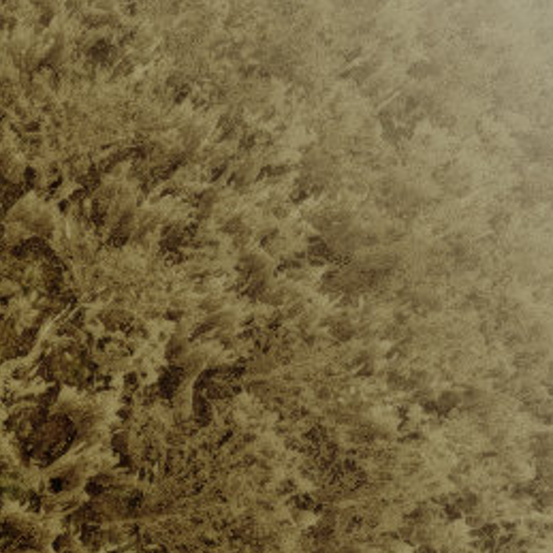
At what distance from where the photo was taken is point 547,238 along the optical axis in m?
5.39

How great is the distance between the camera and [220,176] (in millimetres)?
4042

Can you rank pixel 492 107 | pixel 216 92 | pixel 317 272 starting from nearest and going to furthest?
pixel 317 272
pixel 216 92
pixel 492 107

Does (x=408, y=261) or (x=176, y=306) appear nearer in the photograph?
(x=176, y=306)

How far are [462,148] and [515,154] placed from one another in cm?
111

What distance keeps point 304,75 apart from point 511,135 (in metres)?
2.76

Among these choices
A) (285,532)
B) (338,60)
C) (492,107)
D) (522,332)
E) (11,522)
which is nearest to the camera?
(11,522)

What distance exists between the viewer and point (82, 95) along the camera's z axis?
11.0 ft

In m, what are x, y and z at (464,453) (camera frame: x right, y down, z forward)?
(0.96, 0.93, 4.20)

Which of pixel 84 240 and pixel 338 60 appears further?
pixel 338 60

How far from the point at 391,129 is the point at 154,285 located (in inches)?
133

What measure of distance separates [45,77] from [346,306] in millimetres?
2199

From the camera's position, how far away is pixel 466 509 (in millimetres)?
4304

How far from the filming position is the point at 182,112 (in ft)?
12.8

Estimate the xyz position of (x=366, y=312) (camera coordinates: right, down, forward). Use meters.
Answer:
(0.46, 0.18, 4.11)

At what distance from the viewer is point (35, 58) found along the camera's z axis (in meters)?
3.48

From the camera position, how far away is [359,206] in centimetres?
440

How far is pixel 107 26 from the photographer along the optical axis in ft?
12.9

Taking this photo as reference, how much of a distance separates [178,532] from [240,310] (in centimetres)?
105

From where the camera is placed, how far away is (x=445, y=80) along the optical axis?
6.29 m

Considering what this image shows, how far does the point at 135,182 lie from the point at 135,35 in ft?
4.21

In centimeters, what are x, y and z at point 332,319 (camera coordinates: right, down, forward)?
(27, 22, 407)

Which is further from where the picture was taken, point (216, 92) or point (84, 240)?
point (216, 92)
